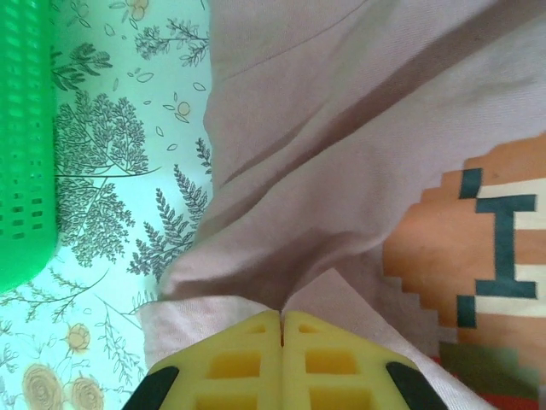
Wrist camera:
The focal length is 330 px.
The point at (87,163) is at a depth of 20.2 cm.
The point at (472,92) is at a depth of 11.6 cm.
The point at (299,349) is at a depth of 7.0 cm.
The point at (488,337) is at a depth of 13.6 cm.
